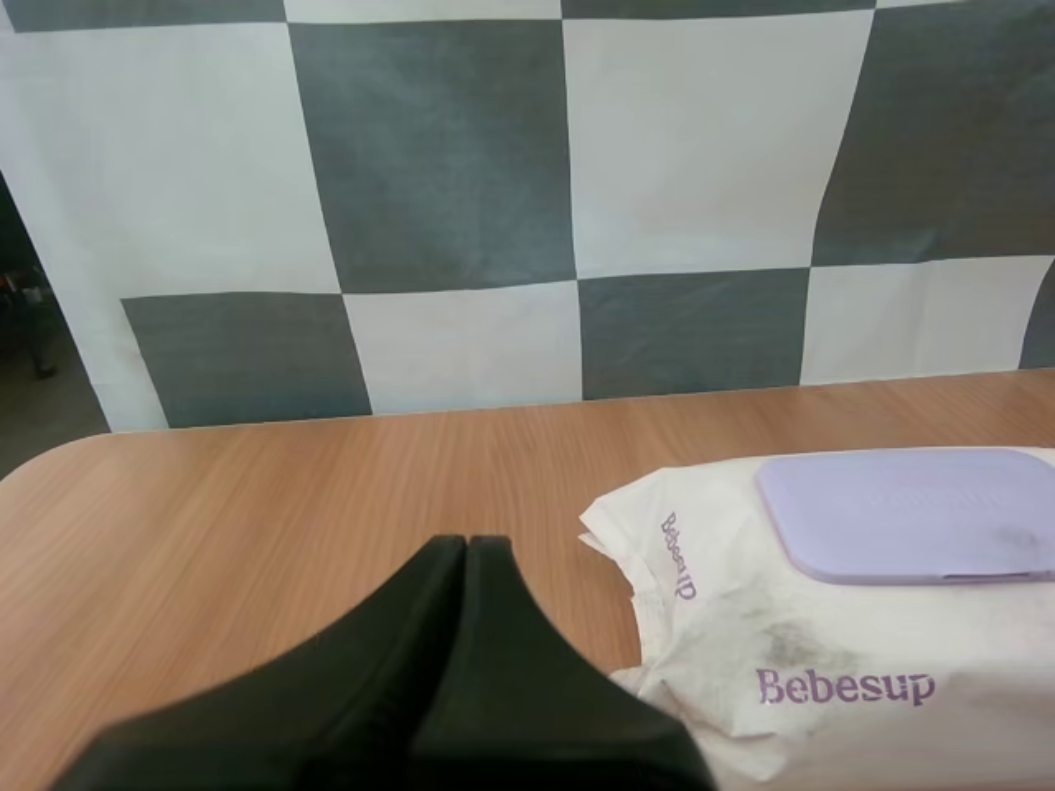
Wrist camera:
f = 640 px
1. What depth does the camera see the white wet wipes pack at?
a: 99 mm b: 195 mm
b: 195 mm
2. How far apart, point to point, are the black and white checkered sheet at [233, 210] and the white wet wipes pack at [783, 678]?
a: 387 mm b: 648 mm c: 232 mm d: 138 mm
a: 387 mm
